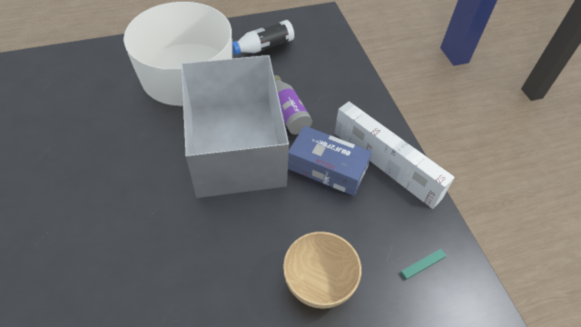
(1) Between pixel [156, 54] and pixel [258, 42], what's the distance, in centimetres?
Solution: about 25 cm
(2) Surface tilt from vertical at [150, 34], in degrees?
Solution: about 4°
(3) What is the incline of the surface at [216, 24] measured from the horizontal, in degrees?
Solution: about 86°
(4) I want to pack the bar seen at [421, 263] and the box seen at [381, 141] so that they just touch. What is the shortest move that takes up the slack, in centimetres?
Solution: about 9 cm
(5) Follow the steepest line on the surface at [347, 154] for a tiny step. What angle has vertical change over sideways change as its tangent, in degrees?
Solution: about 0°
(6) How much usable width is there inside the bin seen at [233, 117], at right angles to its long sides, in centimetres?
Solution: about 17 cm
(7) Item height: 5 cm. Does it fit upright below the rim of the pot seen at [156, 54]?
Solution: yes
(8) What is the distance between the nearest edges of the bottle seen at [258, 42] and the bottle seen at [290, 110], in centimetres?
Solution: about 12 cm
